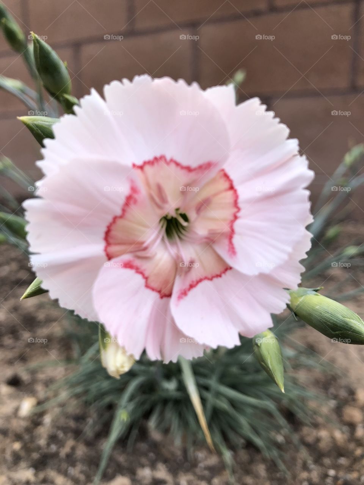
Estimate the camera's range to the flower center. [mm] 80
